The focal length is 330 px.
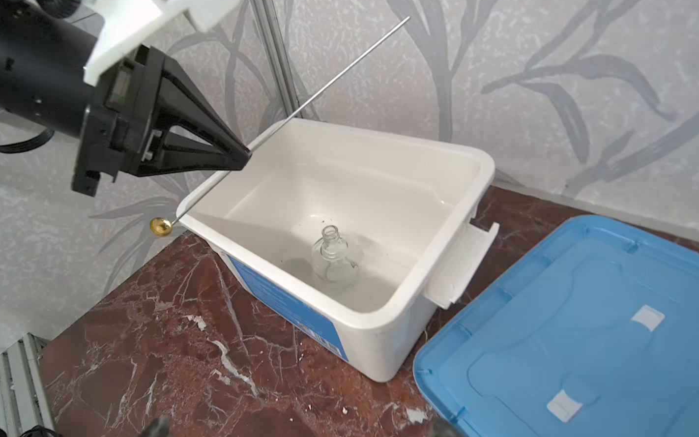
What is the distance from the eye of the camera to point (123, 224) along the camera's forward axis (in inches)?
24.36

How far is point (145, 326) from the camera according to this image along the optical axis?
0.50 meters

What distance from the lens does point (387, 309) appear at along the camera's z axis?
267 mm

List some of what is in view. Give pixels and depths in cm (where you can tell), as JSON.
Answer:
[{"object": "small clear glass flask", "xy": [333, 262]}, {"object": "open white plastic box", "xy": [484, 160], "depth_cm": 37.4}, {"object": "blue plastic lid", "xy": [600, 354], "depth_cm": 38.8}]

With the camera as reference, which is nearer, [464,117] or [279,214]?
[279,214]

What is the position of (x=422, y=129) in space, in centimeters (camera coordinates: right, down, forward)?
(13.1, -15.6, 68.1)

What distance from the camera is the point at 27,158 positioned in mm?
473

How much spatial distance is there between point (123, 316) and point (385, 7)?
26.26 inches

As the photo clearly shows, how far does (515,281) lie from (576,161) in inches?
8.30

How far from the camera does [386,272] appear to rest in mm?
507

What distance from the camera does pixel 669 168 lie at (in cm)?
49.1

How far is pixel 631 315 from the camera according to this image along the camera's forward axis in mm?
414

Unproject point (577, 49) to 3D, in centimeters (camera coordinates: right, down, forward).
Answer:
(27.3, -19.1, 47.7)

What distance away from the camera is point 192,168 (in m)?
0.24

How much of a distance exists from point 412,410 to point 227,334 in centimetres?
27.3

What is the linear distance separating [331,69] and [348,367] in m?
0.57

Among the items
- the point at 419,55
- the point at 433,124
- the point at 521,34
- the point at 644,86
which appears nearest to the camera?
the point at 644,86
